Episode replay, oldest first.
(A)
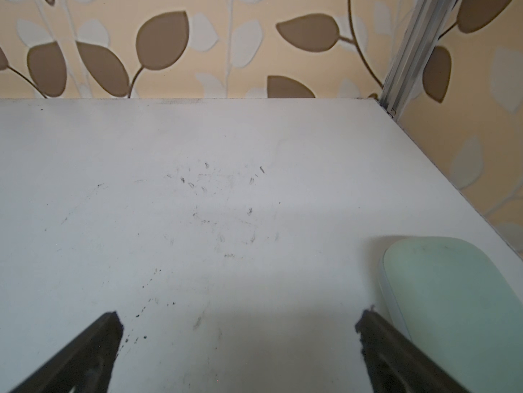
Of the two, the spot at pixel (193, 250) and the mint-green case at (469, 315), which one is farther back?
The spot at pixel (193, 250)

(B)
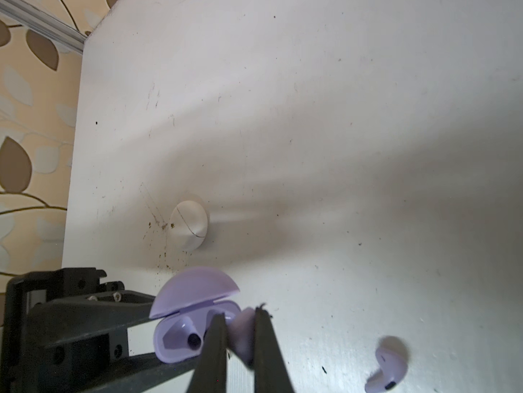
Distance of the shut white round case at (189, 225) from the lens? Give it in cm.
24.2 centimeters

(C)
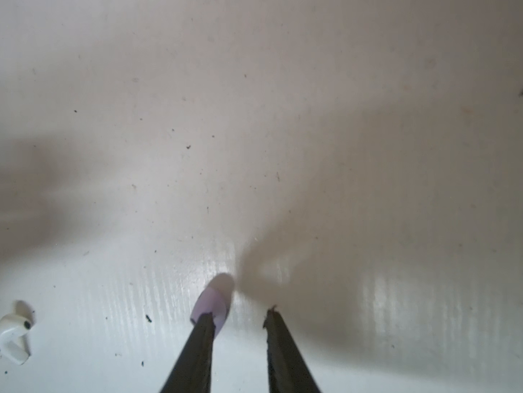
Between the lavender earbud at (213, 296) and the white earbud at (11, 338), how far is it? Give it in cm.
13.0 centimeters

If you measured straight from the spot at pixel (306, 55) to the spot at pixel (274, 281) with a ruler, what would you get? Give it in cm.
8.9 centimeters

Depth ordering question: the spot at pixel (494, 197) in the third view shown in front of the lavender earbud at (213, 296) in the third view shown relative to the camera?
Yes

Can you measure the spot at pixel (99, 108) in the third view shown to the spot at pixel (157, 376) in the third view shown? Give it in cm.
13.4 centimeters

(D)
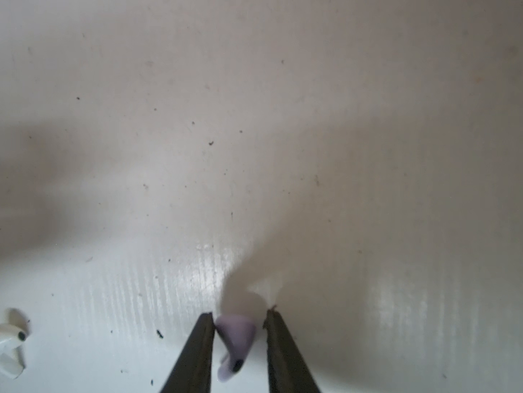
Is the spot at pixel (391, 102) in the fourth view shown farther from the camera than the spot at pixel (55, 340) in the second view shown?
No

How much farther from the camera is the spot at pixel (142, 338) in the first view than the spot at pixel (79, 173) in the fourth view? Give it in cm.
6.8 centimeters

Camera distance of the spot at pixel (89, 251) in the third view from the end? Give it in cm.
40.2 centimeters

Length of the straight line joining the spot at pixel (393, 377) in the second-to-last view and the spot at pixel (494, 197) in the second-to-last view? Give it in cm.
7.6 centimeters

